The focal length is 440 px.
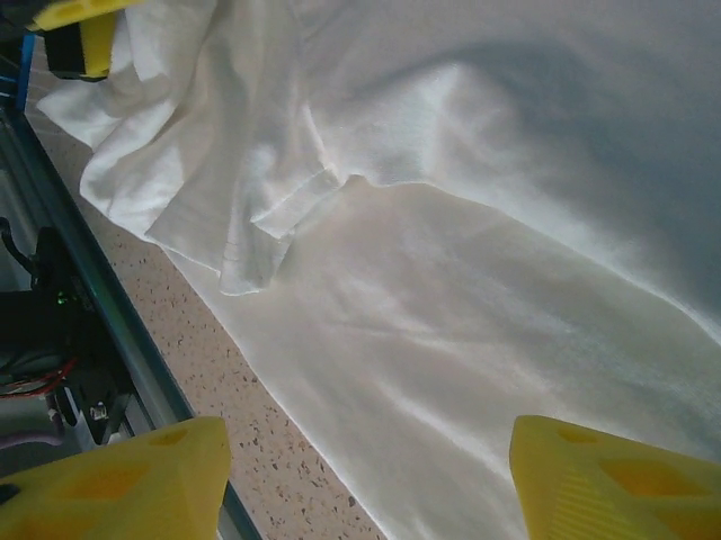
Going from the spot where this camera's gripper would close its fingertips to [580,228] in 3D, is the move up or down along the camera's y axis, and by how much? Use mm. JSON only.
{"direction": "up", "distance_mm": 46}

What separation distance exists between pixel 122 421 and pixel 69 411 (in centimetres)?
8.9

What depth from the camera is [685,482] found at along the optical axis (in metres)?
0.06

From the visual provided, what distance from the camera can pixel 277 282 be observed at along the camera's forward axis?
0.20m

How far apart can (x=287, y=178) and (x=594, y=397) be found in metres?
0.12

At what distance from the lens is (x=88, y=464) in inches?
2.81

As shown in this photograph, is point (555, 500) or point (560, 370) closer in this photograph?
point (555, 500)

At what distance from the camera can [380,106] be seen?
13.4 cm

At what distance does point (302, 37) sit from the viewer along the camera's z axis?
157 mm

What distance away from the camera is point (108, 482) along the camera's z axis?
0.07m

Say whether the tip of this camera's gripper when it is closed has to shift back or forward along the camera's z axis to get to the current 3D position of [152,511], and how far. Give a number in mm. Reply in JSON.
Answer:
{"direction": "back", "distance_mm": 30}

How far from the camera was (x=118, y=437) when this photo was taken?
0.32 meters

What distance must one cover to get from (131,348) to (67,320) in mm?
76

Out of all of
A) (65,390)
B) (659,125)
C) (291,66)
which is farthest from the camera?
(65,390)

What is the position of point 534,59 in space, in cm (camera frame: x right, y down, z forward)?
(4.6, -5.7, 11.5)

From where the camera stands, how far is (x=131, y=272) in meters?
0.30

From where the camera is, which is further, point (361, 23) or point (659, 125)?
point (361, 23)

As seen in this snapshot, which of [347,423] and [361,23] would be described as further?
[347,423]

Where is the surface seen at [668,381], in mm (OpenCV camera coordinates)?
(72, 25, 103)

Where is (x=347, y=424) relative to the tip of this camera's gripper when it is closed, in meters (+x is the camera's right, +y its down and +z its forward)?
(-0.007, 0.025, 0.082)

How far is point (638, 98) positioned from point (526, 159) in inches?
1.09

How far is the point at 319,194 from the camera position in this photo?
16.0cm

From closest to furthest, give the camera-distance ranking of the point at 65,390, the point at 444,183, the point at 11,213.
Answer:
1. the point at 444,183
2. the point at 65,390
3. the point at 11,213

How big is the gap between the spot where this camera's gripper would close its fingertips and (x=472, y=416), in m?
0.06

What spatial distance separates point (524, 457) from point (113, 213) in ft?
0.77

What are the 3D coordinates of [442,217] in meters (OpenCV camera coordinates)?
(0.025, -0.018, 0.140)

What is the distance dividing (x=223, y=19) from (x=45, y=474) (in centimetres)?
19.5
